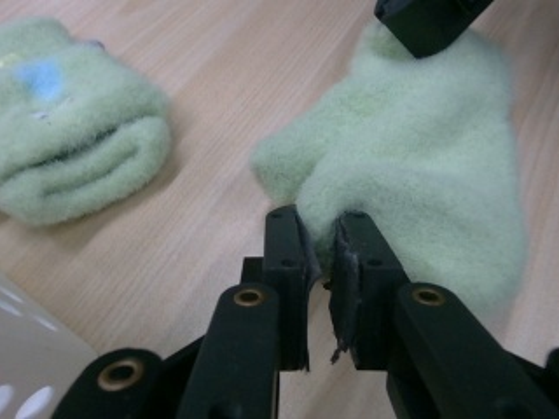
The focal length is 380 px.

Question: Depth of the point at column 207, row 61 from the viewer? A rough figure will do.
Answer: 180 millimeters

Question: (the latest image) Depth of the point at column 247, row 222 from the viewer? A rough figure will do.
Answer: 138 millimeters

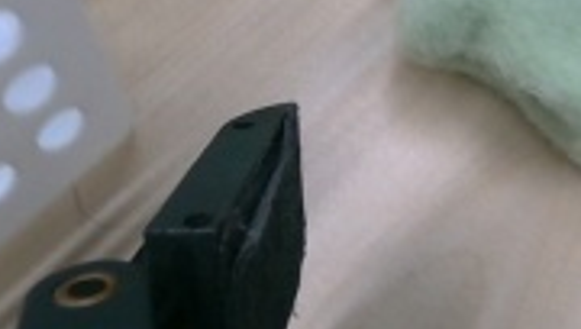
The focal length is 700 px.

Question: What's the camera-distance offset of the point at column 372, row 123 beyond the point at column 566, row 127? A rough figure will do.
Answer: 22 millimeters

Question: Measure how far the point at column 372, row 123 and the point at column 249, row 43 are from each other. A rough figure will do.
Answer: 36 millimeters

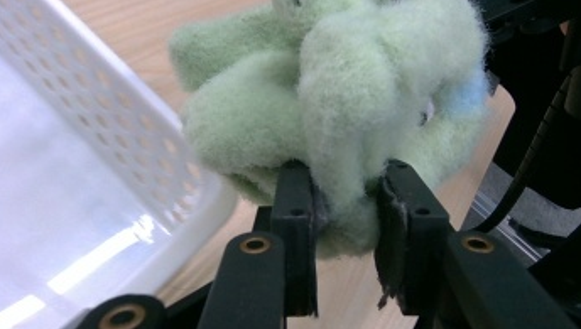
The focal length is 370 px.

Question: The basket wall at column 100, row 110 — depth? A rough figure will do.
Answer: 185 millimeters

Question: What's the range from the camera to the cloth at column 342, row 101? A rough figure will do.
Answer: 74 millimeters

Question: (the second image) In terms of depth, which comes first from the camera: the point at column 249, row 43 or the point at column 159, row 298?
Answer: The point at column 159, row 298

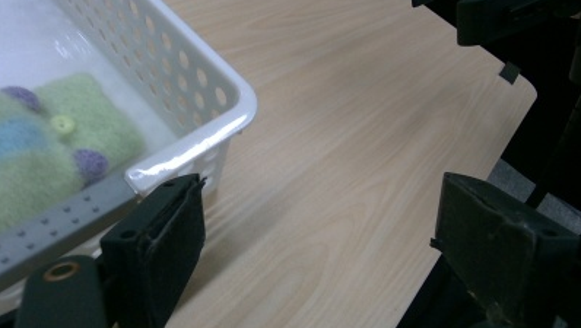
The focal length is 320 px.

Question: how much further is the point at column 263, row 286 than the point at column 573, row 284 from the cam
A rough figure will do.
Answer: 123 millimeters

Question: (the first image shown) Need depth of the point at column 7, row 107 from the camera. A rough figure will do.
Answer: 142 millimeters

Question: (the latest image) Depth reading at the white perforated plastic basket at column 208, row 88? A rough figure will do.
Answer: 158 millimeters

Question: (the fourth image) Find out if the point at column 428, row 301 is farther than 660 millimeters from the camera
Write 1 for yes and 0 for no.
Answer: 0

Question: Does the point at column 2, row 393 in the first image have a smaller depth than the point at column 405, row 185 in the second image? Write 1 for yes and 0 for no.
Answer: 1

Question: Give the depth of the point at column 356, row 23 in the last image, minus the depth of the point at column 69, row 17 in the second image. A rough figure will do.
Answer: 246 millimeters

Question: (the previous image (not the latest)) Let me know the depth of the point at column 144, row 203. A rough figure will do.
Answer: 213 millimeters

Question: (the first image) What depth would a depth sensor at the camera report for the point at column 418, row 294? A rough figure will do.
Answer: 70 millimeters

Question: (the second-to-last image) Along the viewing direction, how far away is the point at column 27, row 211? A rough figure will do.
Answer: 195 millimeters

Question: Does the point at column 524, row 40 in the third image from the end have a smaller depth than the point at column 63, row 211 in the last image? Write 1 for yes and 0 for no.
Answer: 0

